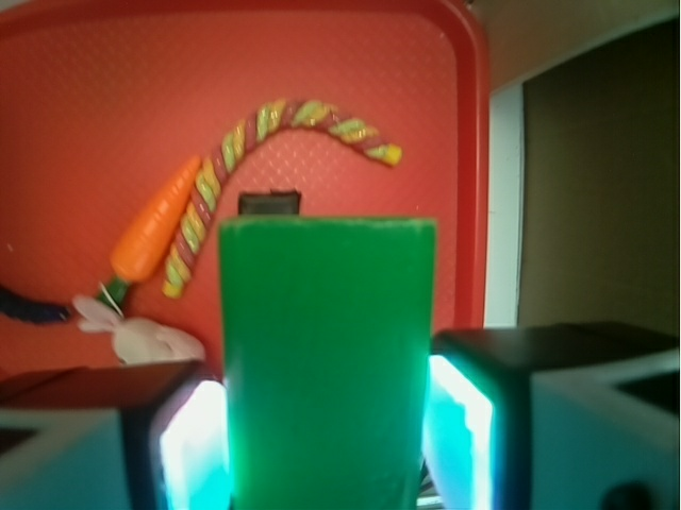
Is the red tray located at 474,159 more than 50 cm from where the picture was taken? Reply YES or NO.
NO.
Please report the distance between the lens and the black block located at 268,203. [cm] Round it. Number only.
22
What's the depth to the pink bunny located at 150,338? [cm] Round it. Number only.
23
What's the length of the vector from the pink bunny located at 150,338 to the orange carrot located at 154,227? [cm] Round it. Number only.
7
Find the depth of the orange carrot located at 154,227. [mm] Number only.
222
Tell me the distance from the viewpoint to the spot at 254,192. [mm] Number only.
242
